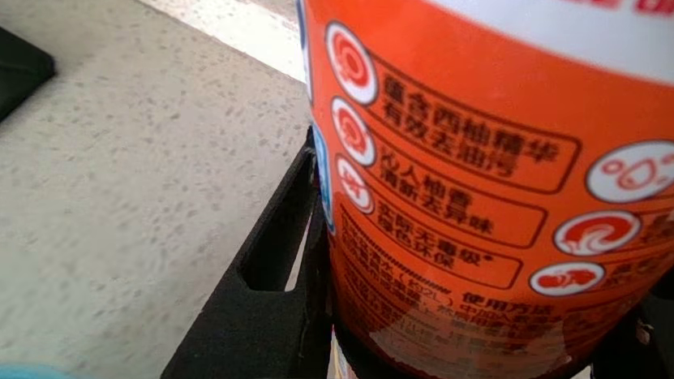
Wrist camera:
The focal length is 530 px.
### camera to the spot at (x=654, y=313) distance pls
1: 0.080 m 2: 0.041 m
1

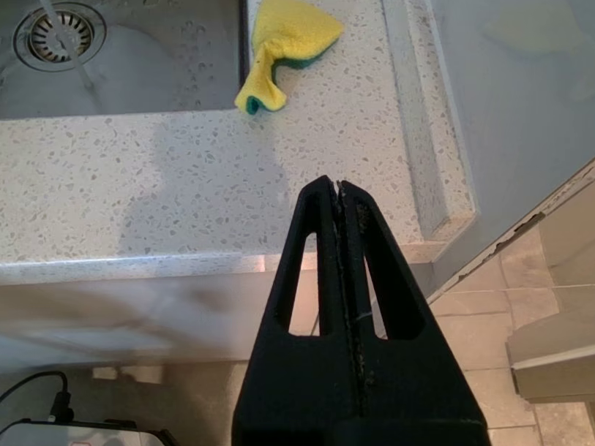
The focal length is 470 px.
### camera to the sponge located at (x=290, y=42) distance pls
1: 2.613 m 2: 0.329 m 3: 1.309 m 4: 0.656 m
2

